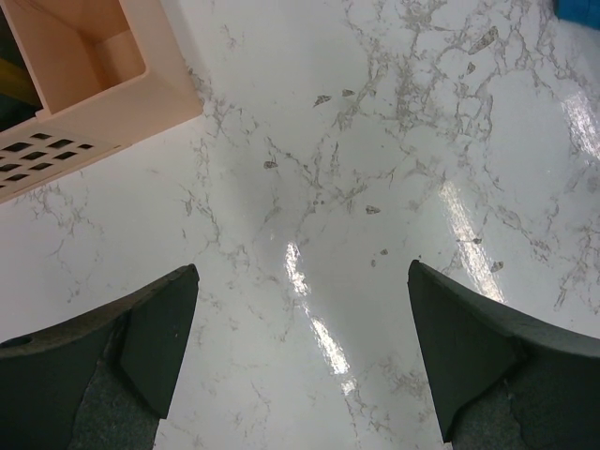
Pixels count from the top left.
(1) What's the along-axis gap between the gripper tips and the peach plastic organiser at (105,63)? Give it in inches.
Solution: roughly 7.7 in
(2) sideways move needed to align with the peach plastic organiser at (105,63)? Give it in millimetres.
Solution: left by 153 mm
